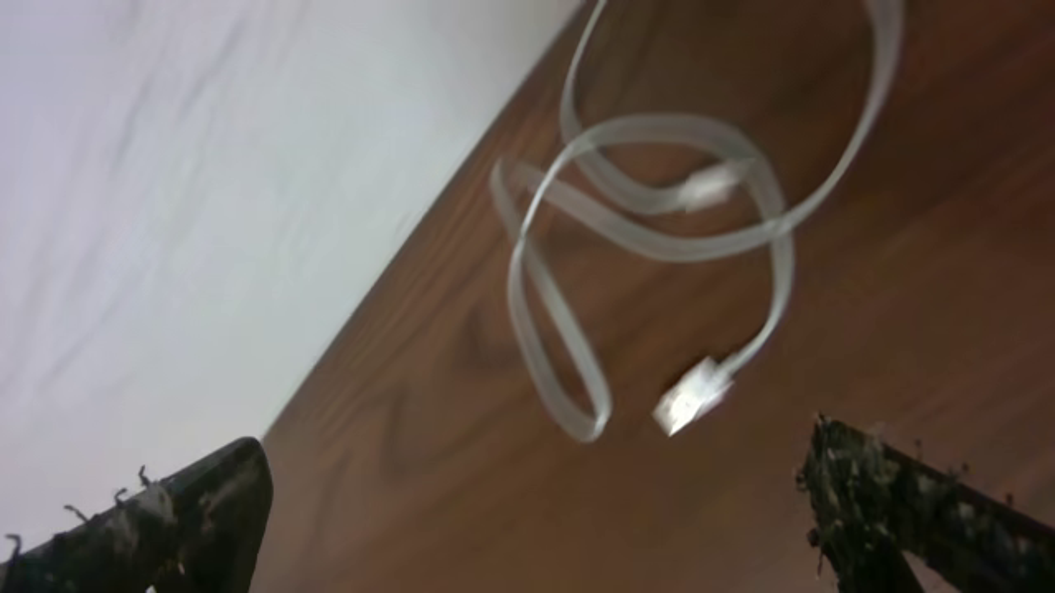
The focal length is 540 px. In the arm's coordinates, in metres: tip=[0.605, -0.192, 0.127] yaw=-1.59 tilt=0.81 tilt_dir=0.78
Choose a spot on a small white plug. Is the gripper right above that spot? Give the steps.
Small white plug: at (694, 396)
Where the gripper would land: (735, 416)
Offset right in the picture ~ -0.015 m
Offset up in the picture ~ 0.007 m
Picture right, in the arm's axes = (cos(yaw), sin(yaw)) = (cos(-1.59), sin(-1.59)) = (-0.019, -1.000)
Picture up, in the arm's axes = (-sin(yaw), cos(yaw)) = (1.000, -0.019)
Move = offset right * picture right + offset up * picture up = -0.015 * (-0.019, -1.000) + 0.007 * (1.000, -0.019) = (0.007, 0.015) m
Target = tip + move = (0.605, -0.192) + (0.007, 0.015) = (0.612, -0.177) m
Distance to move = sqrt(0.007**2 + 0.015**2) = 0.017 m
Lined up (within 0.02 m)? 0.017 < 0.02, so yes
